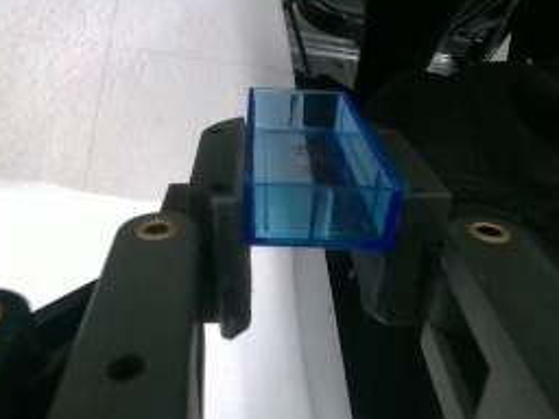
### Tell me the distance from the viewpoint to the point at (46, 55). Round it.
25 centimetres.

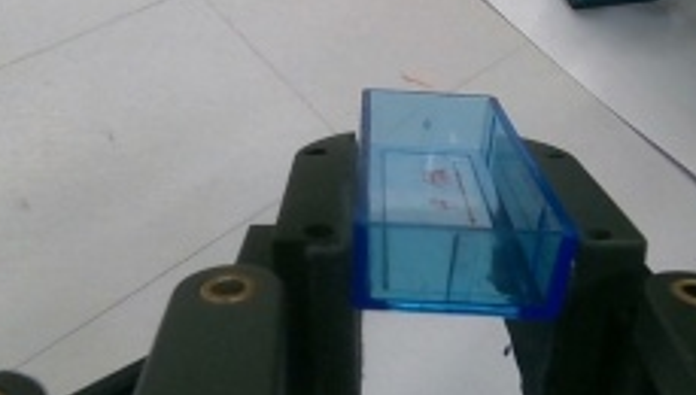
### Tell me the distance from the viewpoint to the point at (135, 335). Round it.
18 centimetres.

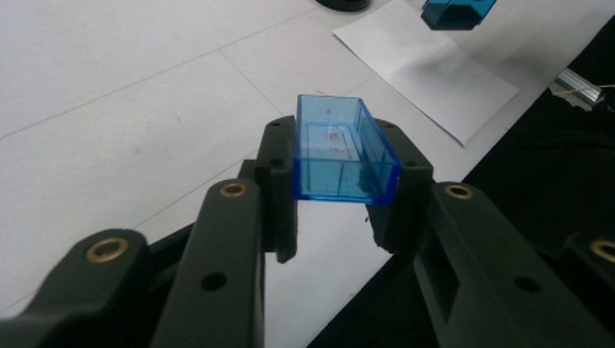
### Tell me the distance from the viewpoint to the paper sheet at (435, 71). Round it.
28 centimetres.

